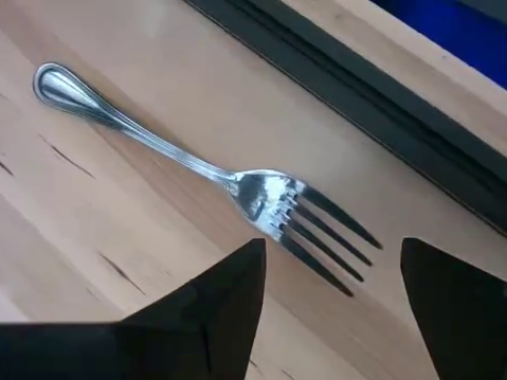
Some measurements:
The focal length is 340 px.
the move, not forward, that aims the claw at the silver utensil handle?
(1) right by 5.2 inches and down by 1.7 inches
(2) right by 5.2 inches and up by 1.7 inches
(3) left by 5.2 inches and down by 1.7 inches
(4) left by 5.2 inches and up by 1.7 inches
(4)
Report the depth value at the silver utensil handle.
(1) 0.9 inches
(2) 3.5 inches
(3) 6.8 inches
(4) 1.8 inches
(3)
